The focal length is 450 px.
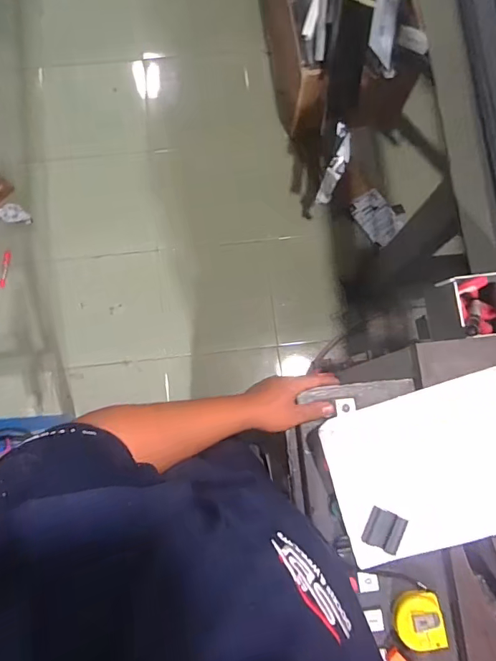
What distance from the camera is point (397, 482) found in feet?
2.164

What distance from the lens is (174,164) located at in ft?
5.726

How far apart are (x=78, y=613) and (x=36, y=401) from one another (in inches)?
63.14

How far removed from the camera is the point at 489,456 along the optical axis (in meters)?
0.659

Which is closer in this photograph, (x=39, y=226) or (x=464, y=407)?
(x=464, y=407)

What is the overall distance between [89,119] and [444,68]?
1.424m

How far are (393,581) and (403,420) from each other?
9.03 inches

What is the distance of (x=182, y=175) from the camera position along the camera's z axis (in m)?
1.730

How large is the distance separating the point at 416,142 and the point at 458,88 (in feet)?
3.306

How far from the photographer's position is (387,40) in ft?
4.478

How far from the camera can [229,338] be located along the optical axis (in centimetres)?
164.5

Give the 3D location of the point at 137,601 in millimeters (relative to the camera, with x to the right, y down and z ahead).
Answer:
(-43, 105, 173)

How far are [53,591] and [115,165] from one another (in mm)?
1816

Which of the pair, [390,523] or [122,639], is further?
[390,523]

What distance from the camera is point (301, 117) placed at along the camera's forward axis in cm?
155.7

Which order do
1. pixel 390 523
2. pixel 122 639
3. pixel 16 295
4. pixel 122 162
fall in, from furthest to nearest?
pixel 122 162
pixel 16 295
pixel 390 523
pixel 122 639

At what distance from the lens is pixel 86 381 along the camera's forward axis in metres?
1.630

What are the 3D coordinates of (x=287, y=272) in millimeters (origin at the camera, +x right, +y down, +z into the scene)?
(158, -232, 1777)

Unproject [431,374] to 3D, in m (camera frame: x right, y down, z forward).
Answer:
(0.279, 0.067, 0.682)

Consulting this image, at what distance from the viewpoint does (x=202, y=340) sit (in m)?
1.627

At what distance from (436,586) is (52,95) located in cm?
204.7

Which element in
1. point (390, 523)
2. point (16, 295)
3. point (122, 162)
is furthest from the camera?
point (122, 162)

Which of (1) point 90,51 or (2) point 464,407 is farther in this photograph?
(1) point 90,51
